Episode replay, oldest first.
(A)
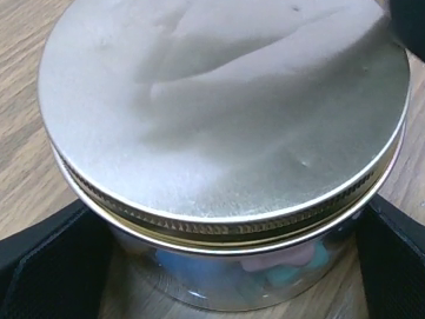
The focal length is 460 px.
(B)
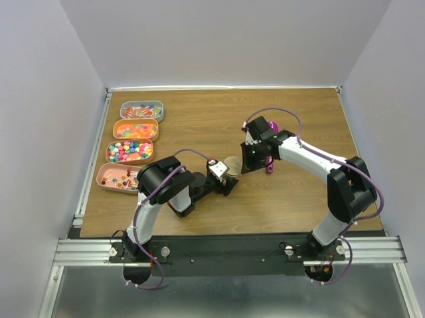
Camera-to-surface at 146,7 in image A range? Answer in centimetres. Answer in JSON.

{"value_cm": 11.1}

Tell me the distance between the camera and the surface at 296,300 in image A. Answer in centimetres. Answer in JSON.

{"value_cm": 14.0}

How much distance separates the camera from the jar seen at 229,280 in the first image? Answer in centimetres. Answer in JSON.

{"value_cm": 11.0}

